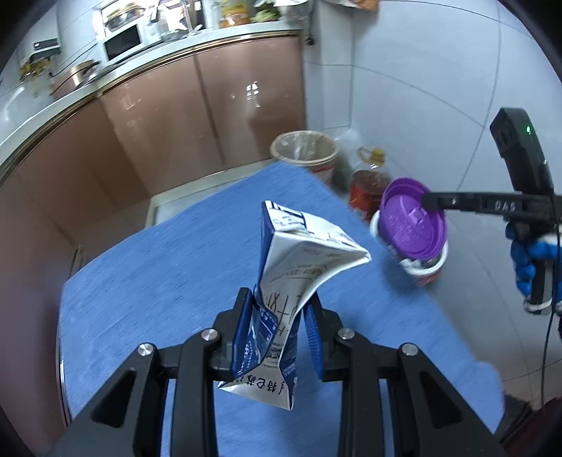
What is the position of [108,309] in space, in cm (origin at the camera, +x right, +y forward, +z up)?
(-27.6, 25.5, -11.8)

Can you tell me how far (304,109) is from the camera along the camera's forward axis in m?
0.96

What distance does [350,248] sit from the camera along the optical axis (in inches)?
3.77

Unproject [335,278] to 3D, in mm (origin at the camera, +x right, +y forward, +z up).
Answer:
(73, 262, -53)

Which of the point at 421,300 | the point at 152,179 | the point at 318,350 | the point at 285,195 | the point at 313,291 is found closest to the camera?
the point at 318,350

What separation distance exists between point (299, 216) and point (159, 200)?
47.78 inches

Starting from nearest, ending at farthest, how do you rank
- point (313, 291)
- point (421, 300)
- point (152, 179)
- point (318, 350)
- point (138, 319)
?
point (318, 350)
point (313, 291)
point (421, 300)
point (138, 319)
point (152, 179)

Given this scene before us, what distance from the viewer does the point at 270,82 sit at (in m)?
0.80

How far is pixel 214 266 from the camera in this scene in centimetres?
28.9

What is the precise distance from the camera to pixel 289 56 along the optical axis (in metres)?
0.71

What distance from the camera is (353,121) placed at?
83.5 cm

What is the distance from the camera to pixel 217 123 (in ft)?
2.91

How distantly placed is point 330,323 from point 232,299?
0.631ft

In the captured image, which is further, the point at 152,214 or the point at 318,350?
the point at 152,214

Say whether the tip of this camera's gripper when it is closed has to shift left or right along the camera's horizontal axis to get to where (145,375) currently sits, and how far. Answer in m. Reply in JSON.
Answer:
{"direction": "left", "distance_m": 0.043}

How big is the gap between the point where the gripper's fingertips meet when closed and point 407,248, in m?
0.13

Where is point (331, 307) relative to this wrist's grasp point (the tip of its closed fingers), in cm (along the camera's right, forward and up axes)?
(6.3, 11.0, -4.9)

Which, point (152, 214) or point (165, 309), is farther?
point (152, 214)

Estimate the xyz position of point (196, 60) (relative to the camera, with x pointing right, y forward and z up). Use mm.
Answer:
(-337, 616, 724)

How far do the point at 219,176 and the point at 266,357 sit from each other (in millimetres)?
1130

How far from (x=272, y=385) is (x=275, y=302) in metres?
0.07

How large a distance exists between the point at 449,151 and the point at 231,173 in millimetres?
1016

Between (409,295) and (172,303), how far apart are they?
0.31 meters

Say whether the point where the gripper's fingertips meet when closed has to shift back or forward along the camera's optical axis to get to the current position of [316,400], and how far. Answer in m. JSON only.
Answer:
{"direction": "forward", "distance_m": 0.046}

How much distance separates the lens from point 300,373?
0.20 m

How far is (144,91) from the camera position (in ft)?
2.07

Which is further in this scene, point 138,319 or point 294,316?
point 138,319
